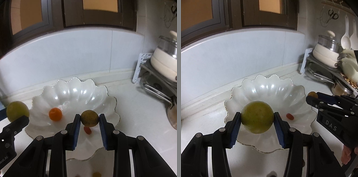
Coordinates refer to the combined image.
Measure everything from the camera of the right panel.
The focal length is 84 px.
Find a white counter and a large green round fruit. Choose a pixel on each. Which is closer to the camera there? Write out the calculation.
White counter: pixel (203, 119), depth: about 27.1 cm
Large green round fruit: pixel (257, 117), depth: about 9.4 cm
Comparison: 9.4 < 27.1
Closer: large green round fruit
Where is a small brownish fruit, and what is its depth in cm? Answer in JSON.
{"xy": [312, 94], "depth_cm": 15.3}
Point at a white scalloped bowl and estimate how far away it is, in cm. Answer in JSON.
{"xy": [271, 87], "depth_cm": 33.9}
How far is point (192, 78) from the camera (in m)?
0.221
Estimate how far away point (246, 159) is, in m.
0.182
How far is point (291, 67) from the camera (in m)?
0.451
